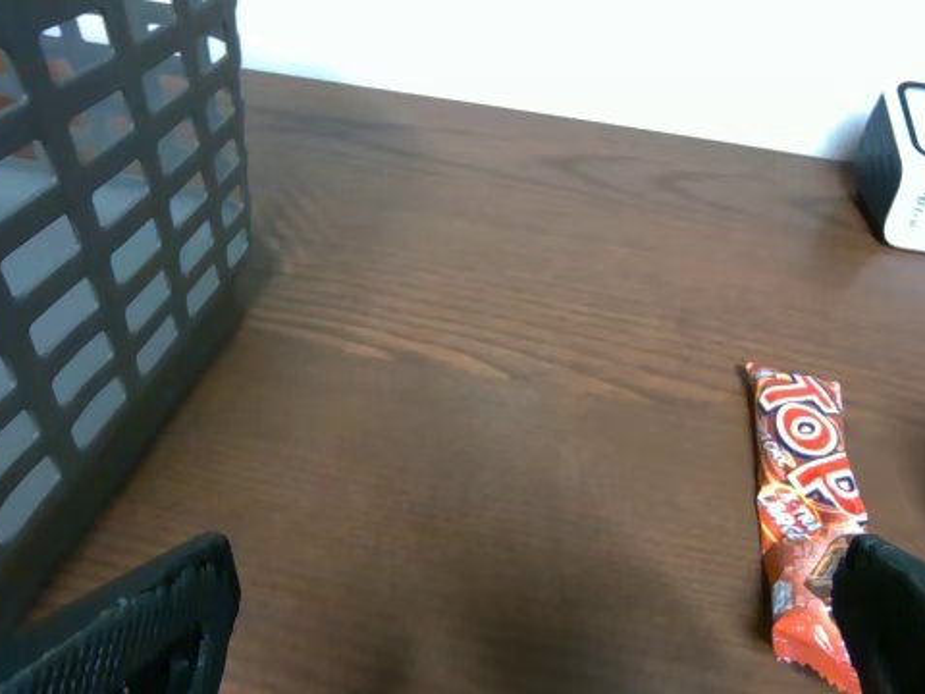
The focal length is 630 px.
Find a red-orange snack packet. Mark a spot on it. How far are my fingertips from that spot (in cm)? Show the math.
Where the fingertips would meet: pixel (524, 569), depth: about 9.5 cm
Red-orange snack packet: pixel (810, 507), depth: about 26.9 cm
Ahead = object depth - fingertip depth = 26.9 - 9.5 = 17.4 cm
Right of the fingertips: about 12.1 cm
Down from the fingertips: about 3.5 cm
Distance = sqrt(ahead^2 + right^2 + down^2) = sqrt(17.4^2 + 12.1^2 + 3.5^2) = 21.5 cm
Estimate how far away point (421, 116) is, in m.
0.546
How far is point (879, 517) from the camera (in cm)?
28.3
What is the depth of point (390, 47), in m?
0.564
